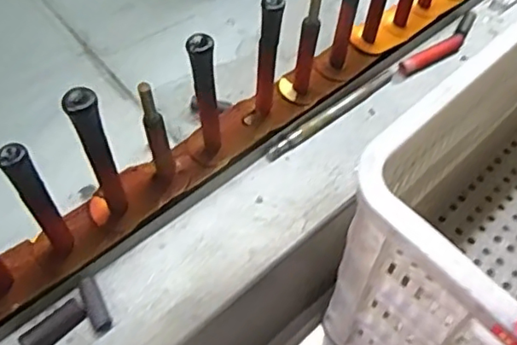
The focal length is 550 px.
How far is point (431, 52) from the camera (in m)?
0.630
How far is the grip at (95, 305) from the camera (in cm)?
43.0
